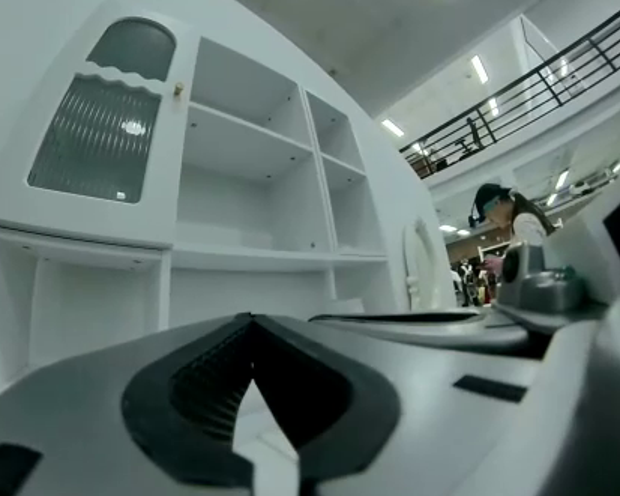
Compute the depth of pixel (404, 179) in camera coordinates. 2077 millimetres.
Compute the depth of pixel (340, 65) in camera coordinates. 4419 millimetres.
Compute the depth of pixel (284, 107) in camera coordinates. 755 millimetres.
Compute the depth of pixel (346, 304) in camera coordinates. 737 millimetres.
